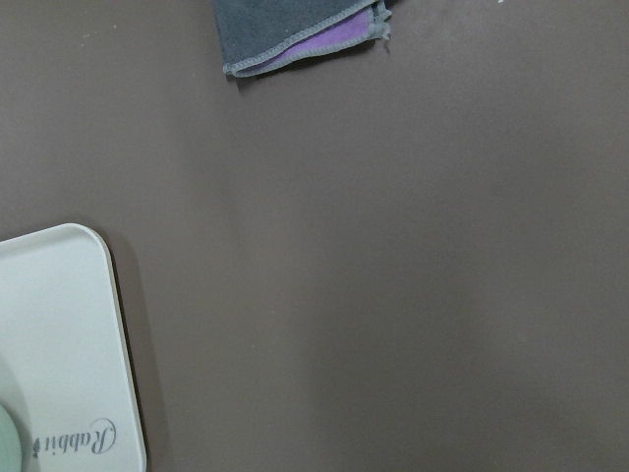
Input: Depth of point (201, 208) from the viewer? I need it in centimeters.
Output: approximately 34.3 cm
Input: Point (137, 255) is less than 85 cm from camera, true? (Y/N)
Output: Y
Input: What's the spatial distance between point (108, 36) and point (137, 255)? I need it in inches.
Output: approximately 7.0 in
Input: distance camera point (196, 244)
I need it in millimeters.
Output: approximately 345 mm
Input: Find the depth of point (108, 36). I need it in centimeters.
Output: approximately 36.5 cm
